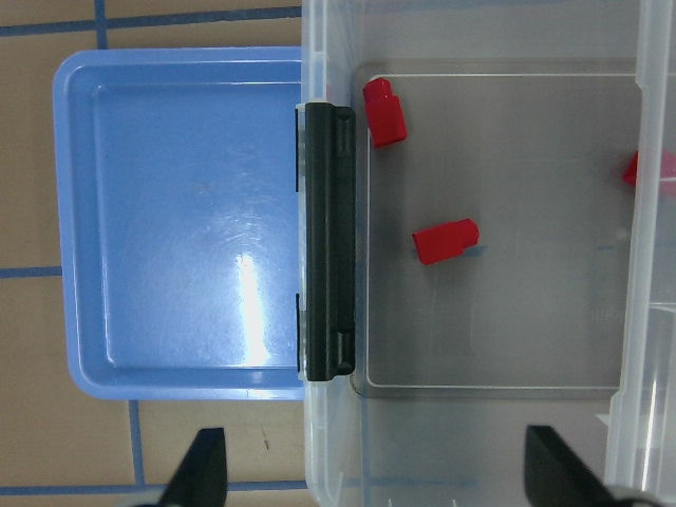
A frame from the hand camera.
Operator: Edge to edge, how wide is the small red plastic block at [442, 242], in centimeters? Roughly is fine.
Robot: Something like 3 cm.
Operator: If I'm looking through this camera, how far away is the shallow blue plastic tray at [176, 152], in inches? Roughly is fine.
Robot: About 19 in from the camera.
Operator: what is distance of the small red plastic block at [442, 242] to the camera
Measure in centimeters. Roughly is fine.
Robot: Roughly 44 cm.
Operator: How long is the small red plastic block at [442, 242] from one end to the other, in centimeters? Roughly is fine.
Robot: Maybe 6 cm.
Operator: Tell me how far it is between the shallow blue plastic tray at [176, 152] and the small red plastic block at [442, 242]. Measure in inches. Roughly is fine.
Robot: Estimated: 11 in.
